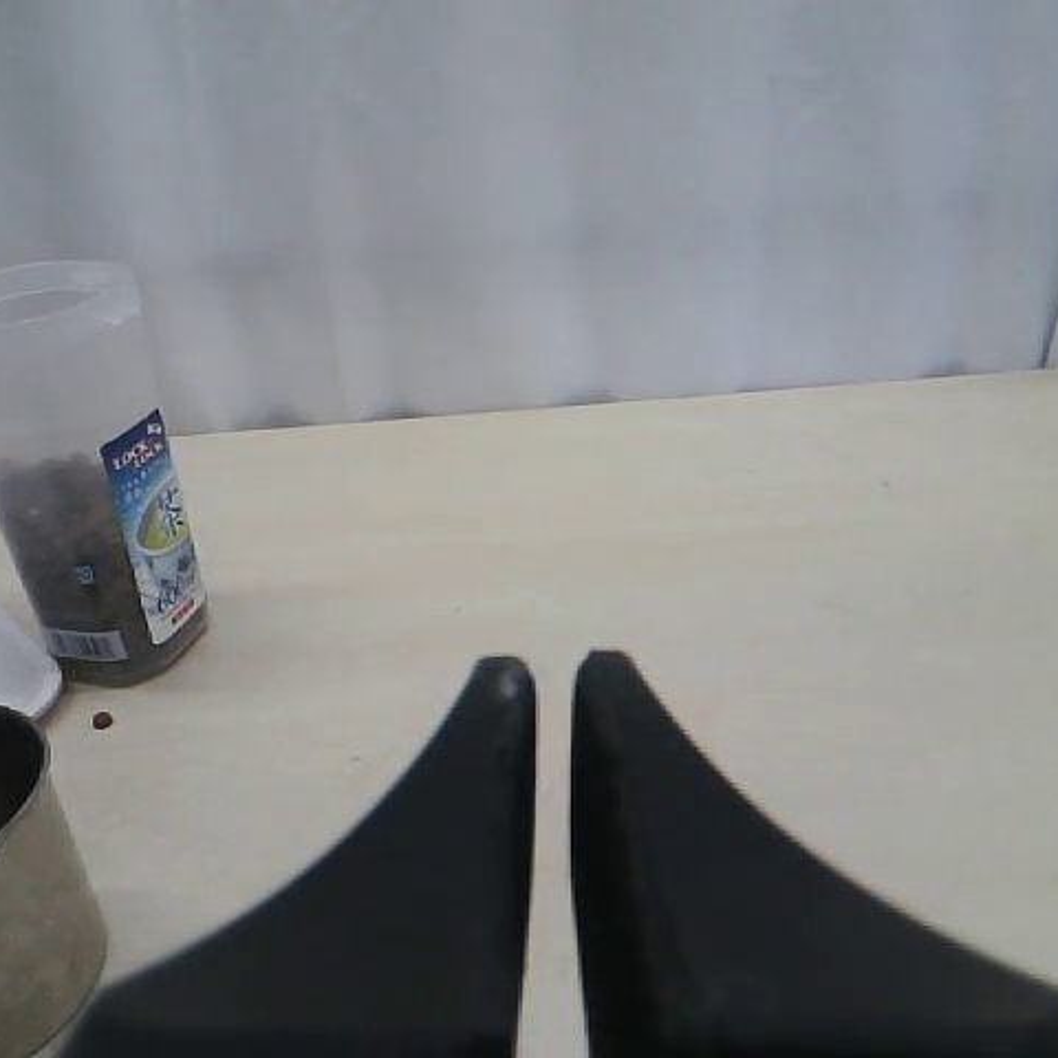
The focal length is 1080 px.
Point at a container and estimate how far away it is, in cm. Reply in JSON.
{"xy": [36, 351], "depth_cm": 40.7}
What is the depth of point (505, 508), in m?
0.601
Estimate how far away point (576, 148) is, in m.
0.640
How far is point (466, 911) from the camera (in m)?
0.067
